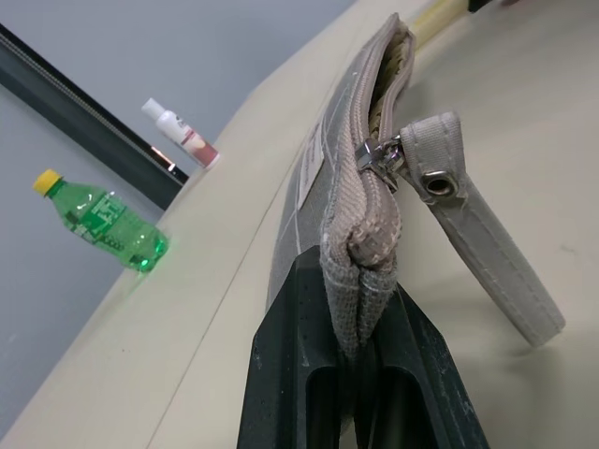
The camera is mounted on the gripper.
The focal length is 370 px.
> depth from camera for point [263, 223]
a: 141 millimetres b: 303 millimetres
b
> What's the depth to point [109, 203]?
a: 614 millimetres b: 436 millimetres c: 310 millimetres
b
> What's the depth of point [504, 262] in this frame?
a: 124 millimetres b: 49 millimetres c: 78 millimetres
c
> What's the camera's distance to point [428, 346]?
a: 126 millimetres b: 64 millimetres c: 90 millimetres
b
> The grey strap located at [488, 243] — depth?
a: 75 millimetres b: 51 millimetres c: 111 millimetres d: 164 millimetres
a
